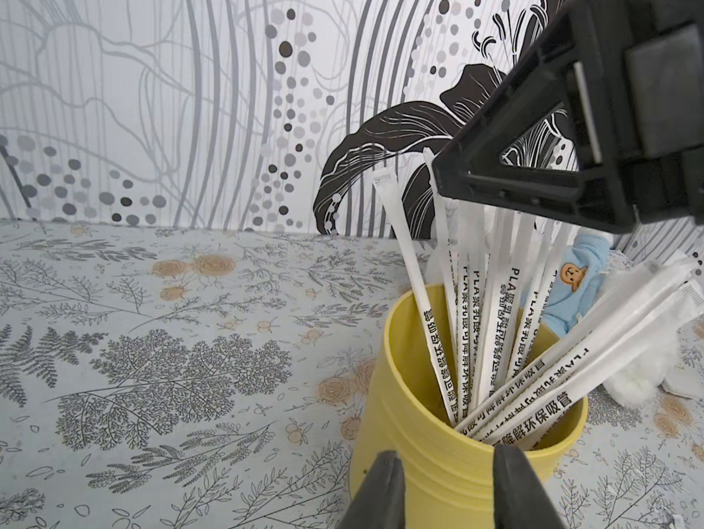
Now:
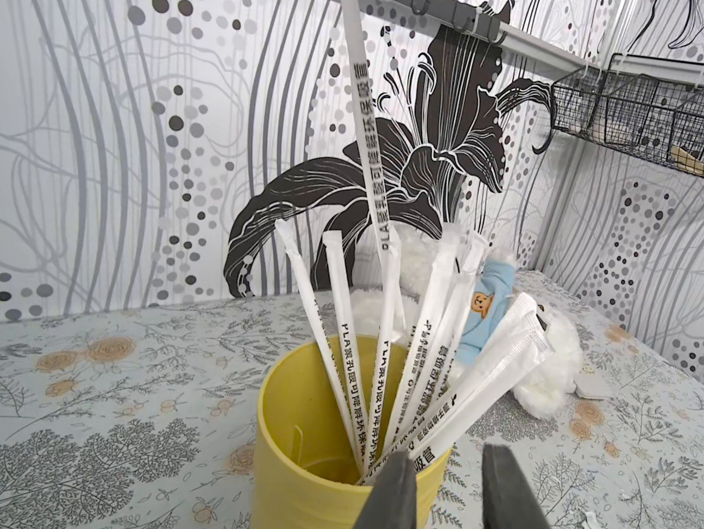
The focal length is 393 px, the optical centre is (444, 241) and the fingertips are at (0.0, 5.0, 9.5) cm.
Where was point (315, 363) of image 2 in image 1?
[414, 310]
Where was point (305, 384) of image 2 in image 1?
[408, 329]
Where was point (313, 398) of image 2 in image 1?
[413, 344]
